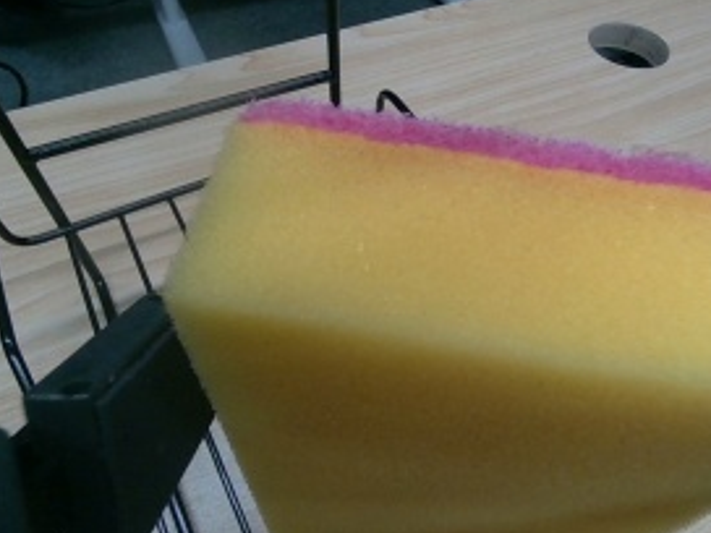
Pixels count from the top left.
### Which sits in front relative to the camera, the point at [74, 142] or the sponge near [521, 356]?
the sponge near [521, 356]

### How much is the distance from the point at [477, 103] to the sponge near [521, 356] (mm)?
roughly 280 mm

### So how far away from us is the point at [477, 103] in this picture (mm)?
roughly 304 mm

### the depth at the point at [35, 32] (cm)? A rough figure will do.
roughly 152 cm

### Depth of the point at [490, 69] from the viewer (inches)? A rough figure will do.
roughly 13 in

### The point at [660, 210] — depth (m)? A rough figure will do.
roughly 0.05 m

